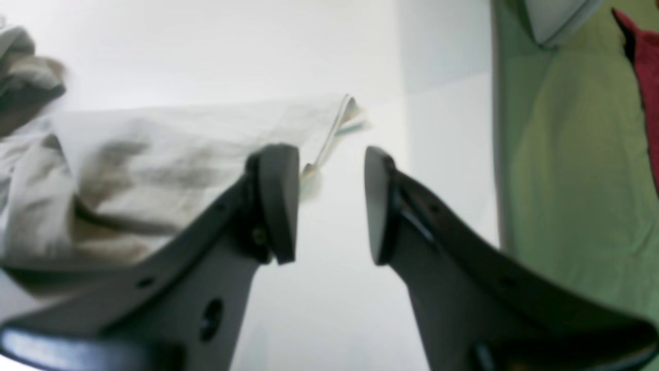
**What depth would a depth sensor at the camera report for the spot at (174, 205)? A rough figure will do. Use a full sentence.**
The camera is separated from the spot at (174, 205) by 254 millimetres.

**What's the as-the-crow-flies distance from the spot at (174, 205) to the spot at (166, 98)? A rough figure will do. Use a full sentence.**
The distance separating the spot at (174, 205) and the spot at (166, 98) is roughly 113 millimetres.

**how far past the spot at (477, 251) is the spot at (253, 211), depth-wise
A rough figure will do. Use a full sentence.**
Along the viewing axis, the spot at (253, 211) lies beyond the spot at (477, 251) by 24 millimetres.

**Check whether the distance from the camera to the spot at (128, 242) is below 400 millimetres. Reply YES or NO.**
YES

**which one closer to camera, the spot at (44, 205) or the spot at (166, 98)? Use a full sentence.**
For the spot at (44, 205) versus the spot at (166, 98), closer to the camera is the spot at (44, 205).

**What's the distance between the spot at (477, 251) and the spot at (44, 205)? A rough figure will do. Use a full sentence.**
The vector from the spot at (477, 251) to the spot at (44, 205) has a length of 309 millimetres.

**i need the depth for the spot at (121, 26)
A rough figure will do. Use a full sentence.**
The distance from the camera to the spot at (121, 26) is 305 millimetres.

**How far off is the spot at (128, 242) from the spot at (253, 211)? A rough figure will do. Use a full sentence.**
The real-world distance between the spot at (253, 211) and the spot at (128, 242) is approximately 210 millimetres.

